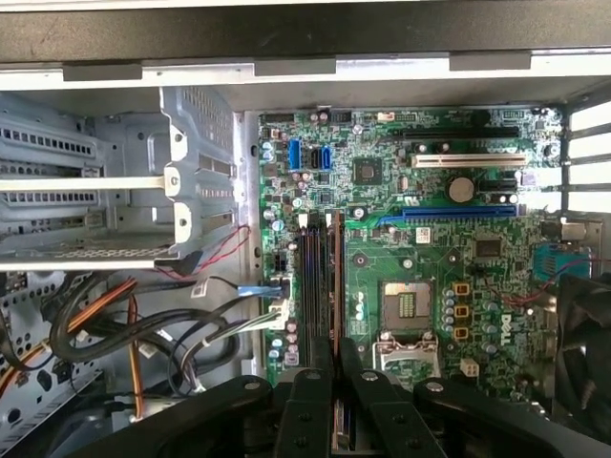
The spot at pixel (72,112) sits 276 millimetres from the camera.
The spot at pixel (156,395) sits 280 millimetres from the camera.
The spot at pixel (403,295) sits 313 millimetres from the camera.
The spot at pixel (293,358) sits 311 millimetres from the camera.
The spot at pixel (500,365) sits 317 millimetres from the camera.
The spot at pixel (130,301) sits 312 millimetres from the camera.
